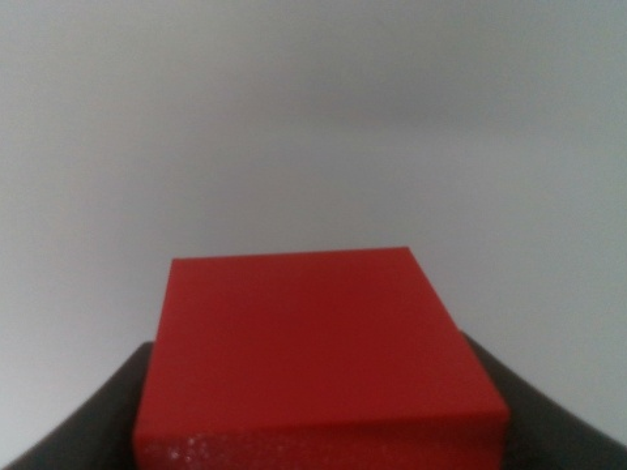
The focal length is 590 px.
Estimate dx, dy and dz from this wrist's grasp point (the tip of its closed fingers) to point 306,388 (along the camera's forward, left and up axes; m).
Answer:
(-0.037, 0.000, 0.010)

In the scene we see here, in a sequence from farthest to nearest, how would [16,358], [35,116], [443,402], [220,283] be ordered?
[16,358] → [35,116] → [220,283] → [443,402]

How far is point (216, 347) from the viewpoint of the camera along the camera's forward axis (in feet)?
0.299

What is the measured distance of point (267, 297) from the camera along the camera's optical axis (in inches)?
4.13

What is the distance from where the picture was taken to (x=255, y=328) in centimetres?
9.5

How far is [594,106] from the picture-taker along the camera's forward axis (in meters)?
0.200

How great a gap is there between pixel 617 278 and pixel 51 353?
0.673 feet

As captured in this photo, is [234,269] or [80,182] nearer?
[234,269]

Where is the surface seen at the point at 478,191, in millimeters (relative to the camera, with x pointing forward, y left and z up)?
(205, -56, 15)

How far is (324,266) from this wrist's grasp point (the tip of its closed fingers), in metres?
0.025

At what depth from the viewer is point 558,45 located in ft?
0.628

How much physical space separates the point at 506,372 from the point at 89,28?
0.474 ft

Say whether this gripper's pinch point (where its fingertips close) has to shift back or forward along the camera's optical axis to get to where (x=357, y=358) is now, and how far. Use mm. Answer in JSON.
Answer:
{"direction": "back", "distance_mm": 30}

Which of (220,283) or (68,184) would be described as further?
(68,184)

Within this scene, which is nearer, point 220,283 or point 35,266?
point 220,283

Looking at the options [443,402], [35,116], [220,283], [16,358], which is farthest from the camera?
[16,358]

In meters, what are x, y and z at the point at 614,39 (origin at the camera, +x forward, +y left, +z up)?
(0.194, -0.096, 0.062)

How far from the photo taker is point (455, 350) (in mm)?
97

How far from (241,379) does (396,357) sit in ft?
0.079

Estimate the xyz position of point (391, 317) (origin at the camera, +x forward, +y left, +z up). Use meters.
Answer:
(0.101, -0.013, -0.014)

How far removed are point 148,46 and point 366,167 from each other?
0.077 meters

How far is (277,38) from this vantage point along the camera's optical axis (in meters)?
0.177

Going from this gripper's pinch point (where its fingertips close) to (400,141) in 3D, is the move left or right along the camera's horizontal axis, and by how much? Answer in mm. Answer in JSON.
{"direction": "right", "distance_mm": 29}

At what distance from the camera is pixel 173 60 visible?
0.573ft

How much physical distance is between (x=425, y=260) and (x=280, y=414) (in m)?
0.140

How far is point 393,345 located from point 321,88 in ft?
0.365

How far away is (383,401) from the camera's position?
0.265 feet
